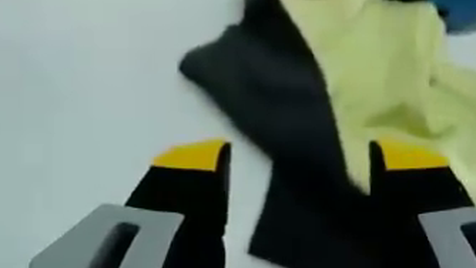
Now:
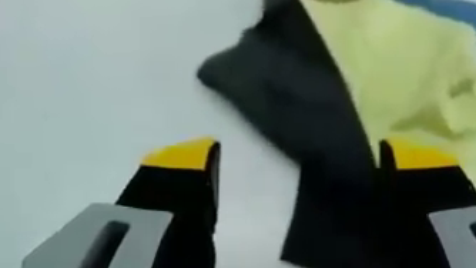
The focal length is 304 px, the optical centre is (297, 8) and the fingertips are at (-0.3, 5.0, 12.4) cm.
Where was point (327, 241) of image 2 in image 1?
[310, 240]
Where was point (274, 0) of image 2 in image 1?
out of view
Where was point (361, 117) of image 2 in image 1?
[335, 111]
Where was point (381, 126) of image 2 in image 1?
[356, 120]
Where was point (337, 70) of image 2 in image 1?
[313, 64]
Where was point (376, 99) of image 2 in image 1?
[352, 93]
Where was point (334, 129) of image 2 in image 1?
[309, 123]
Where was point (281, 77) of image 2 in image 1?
[260, 72]
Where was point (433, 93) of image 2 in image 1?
[411, 86]
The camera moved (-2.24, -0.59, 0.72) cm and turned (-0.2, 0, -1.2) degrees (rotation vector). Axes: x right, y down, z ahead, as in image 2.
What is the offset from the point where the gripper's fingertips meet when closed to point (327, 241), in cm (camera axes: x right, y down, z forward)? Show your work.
In image 1: (310, 240)
Lens distortion: too large to triangulate
Depth by eye ≈ 14.8 cm
Right of the camera ≈ 1.9 cm
Down from the camera ≈ 14.6 cm
Offset = (right, down, depth) − fingertips = (1.9, 14.6, 14.8) − (-0.3, 5.0, 12.4) = (2.2, 9.6, 2.4) cm
Between the fingers? no
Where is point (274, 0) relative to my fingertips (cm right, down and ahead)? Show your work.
In image 1: out of view, so can't triangulate
Depth by eye ≈ 35.6 cm
Right of the camera = (x − centre x) × depth ÷ focal length = (274 − 297) × 35.6 ÷ 304 = -2.7 cm
Down from the camera = (y − centre y) × depth ÷ focal length = (0 − 8) × 35.6 ÷ 304 = -0.9 cm
Offset = (right, down, depth) − fingertips = (-2.7, -0.9, 35.6) − (-0.3, 5.0, 12.4) = (-2.4, -5.9, 23.2) cm
Between the fingers? no
